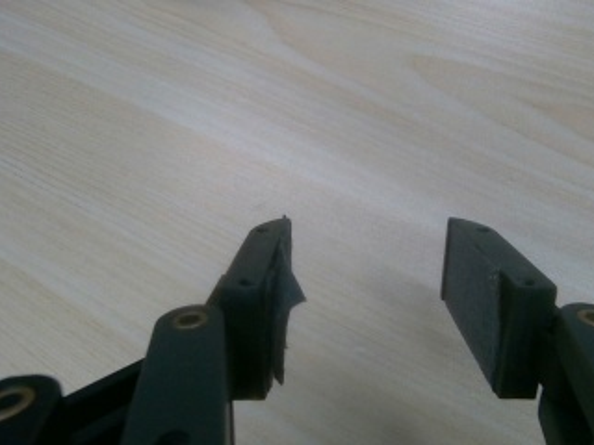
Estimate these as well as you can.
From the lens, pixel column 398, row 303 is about 13 cm away.
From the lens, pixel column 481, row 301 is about 8 cm away.
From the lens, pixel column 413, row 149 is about 15 cm away.
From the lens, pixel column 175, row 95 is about 18 cm away.
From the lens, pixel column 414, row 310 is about 13 cm away.
